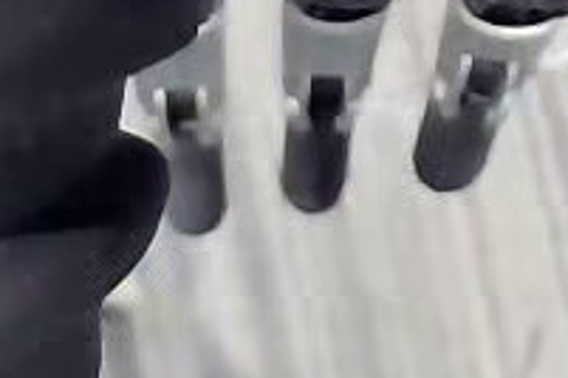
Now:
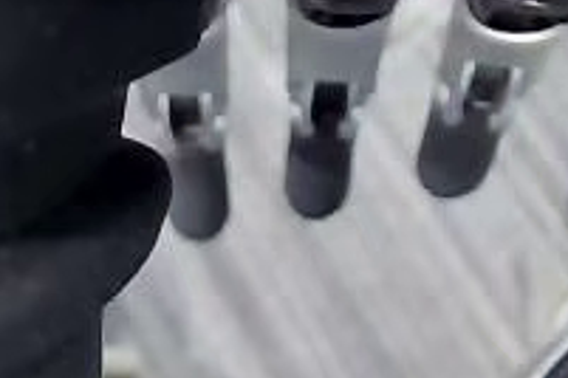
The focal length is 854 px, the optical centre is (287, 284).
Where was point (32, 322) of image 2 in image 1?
on the gripper
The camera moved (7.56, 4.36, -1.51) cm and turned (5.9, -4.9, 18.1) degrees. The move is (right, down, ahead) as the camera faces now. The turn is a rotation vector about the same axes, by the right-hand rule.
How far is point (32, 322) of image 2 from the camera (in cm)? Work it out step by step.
Match in image 1: it moves with the camera, so can't triangulate
Depth ≈ 5.8 cm
